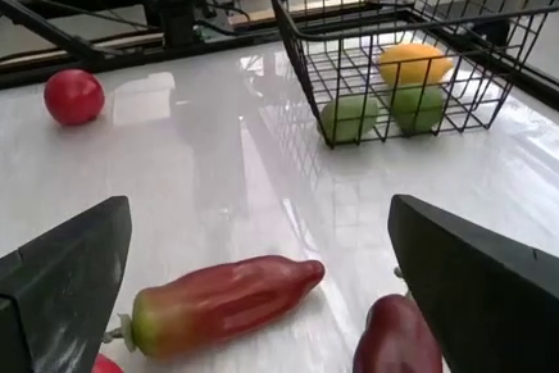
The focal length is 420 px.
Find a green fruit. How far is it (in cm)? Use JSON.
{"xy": [351, 103], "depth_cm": 39.2}
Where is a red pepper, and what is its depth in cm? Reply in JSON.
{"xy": [192, 313], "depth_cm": 24.2}
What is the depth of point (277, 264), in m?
0.27
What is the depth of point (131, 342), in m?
0.24
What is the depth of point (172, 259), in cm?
31.7
